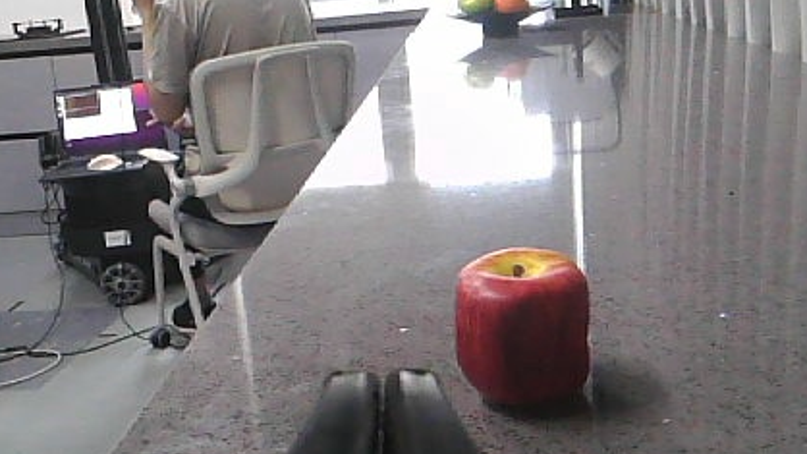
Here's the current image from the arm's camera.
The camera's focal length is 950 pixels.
> To grasp the apple located at column 522, row 329, what opening width is needed? Tell me briefly.
Around 6.0 cm across.
> distance from camera to the fruit bowl located at column 495, row 2? Tell me briefly.
Roughly 230.0 cm.
> Between the fruit bowl located at column 495, row 2 and the counter located at column 771, row 425, what's the distance? Tell me briefly.
Estimated: 197.8 cm.
